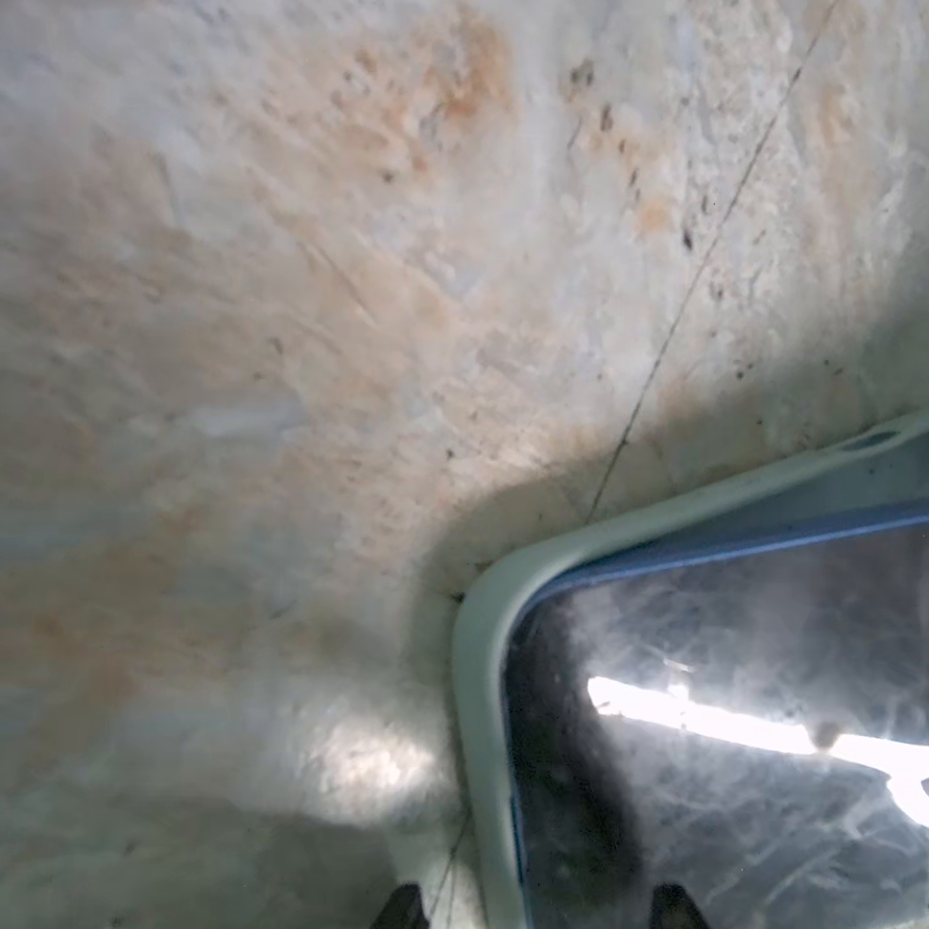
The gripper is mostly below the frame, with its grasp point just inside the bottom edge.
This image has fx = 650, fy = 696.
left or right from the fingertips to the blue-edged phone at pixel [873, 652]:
Right.
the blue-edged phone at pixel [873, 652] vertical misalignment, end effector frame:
Up: 2.7 cm.
